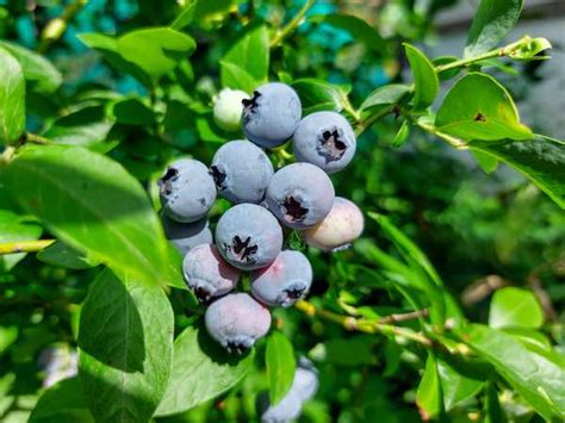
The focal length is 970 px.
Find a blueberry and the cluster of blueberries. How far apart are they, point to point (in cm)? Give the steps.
Blueberry: at (300, 196), depth ≈ 22.1 cm
Cluster of blueberries: at (259, 211), depth ≈ 22.7 cm
Offset in the image plane ≈ 1.0 cm
Depth offset = 22.7 - 22.1 = 0.6 cm
Distance = √(offset in the image plane² + depth offset²) = √(1.0² + 0.6²) = 1.2 cm
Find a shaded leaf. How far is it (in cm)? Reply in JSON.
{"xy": [200, 371], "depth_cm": 25.1}
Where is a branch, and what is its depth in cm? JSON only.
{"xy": [364, 324], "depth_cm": 27.6}
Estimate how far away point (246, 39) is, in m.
0.286
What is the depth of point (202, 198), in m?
0.230
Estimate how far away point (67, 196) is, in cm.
17.8
